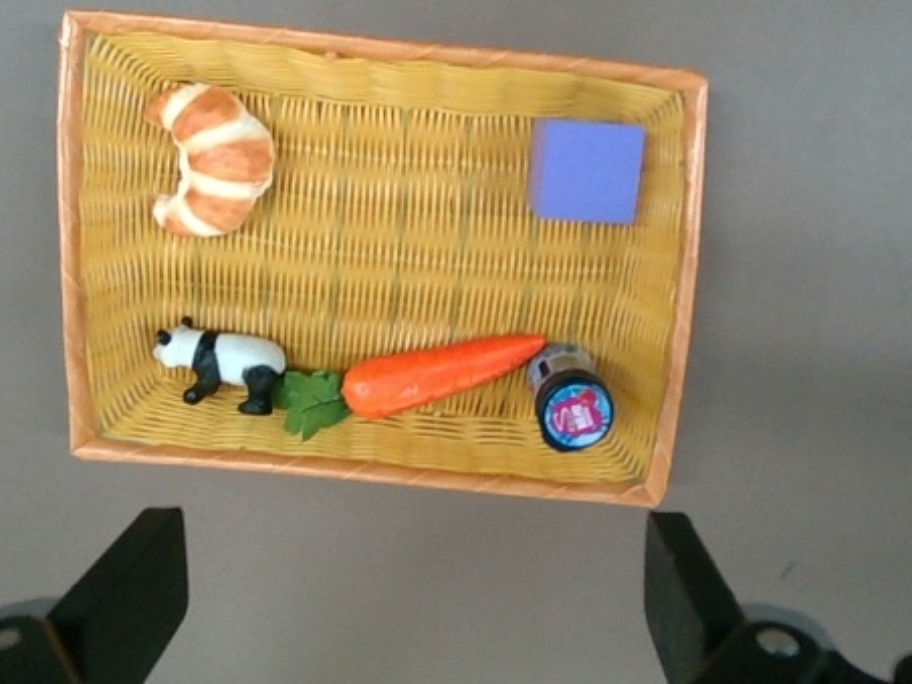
**Question:** The croissant, the small bottle: which is nearer to the fingertips?
**Answer:** Considering the croissant and the small bottle, the one nearest the gripper tips turns out to be the small bottle.

**Question:** What left-right shift would put the TCP in line with the carrot? Report lengths in cm.
**Answer:** The side offset from the fingertips to the carrot works out to 4.5 centimetres to the left.

**Question:** to reach the cube at (586, 164) do the jaws go right?
**Answer:** yes

**Question:** Which side of the fingers is the basket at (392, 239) on, and how far over? Report lengths in cm.
**Answer:** I need to move sideways to line up with the basket, and the move is 4.1 centimetres to the left.

**Question:** vertical offset, wrist-cam image, gripper line to the cube at (586, 164)
Report lengths in cm.
**Answer:** In the wrist view, the vertical jog that puts the tool tip in line with the cube at (586, 164) is 9.4 centimetres up.

**Question:** My camera shows the basket; should I move up or down in this frame to point straight at it?
**Answer:** In the wrist camera frame, the gripper points at the basket by going up.

**Question:** How far away along the pointing direction is the carrot from the gripper fingertips? Report lengths in cm.
**Answer:** The fingertips would draw level with the carrot after a forward move of 36.2 centimetres.

